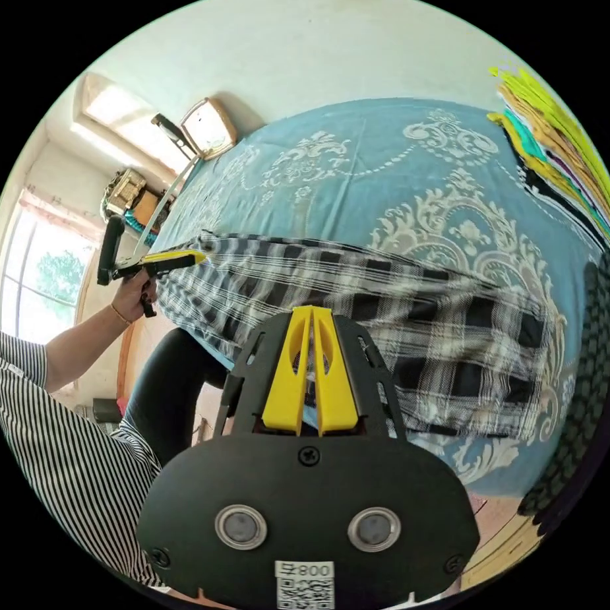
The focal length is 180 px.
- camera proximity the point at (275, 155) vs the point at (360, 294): The point at (360, 294)
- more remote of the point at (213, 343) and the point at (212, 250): The point at (212, 250)
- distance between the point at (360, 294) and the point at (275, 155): 60cm
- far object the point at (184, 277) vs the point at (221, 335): The point at (184, 277)
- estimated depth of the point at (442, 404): 16cm
